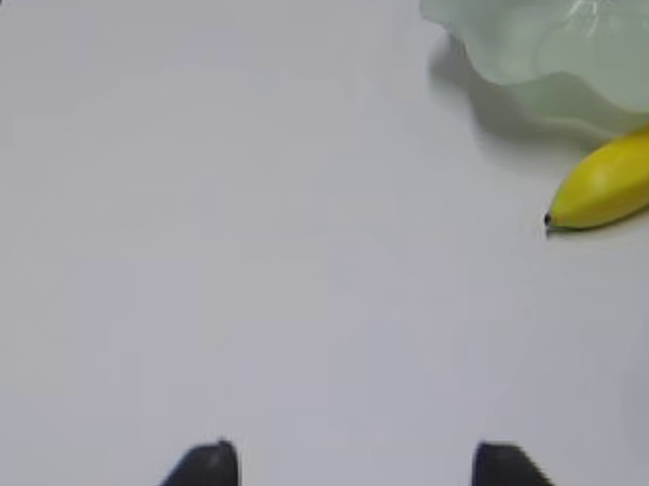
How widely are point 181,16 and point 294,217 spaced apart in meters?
0.20

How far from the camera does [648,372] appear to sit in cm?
41.3

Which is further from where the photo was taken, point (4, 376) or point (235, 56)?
point (235, 56)

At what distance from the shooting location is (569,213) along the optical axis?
1.514ft

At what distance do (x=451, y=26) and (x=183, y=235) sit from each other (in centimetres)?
18.6

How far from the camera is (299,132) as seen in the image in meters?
0.54

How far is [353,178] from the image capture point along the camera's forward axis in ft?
1.68

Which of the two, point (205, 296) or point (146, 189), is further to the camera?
point (146, 189)

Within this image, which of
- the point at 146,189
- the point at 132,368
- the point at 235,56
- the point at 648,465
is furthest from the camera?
the point at 235,56

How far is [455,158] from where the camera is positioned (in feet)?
1.69

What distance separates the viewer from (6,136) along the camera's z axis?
56.0 cm

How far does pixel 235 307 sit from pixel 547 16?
27.4 cm

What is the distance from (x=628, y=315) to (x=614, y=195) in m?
0.06

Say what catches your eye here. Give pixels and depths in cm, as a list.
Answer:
- plate (632, 0): 59.3 cm

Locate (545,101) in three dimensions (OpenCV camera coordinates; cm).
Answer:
(11.5, -7.4, 50.4)

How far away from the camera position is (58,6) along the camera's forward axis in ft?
2.13

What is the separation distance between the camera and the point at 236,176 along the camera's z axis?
1.710 feet

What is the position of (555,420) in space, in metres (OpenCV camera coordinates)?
(0.096, 0.074, 0.401)
